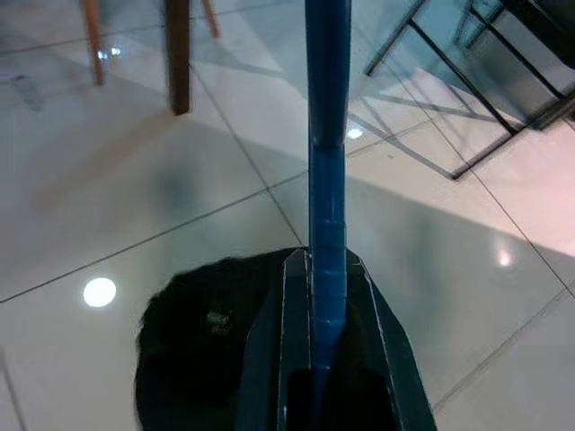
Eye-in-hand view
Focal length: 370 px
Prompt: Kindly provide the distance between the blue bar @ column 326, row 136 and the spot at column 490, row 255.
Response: 99.5 centimetres

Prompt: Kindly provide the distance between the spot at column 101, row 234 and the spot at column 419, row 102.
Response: 92.9 centimetres

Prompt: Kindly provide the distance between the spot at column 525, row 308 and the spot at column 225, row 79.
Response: 95.3 centimetres

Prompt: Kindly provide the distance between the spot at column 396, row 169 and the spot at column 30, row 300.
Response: 88.9 centimetres

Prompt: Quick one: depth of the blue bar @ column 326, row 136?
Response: 7.2 centimetres

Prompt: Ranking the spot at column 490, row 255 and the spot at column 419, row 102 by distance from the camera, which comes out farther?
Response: The spot at column 419, row 102

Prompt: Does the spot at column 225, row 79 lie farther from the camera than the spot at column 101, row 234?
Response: Yes

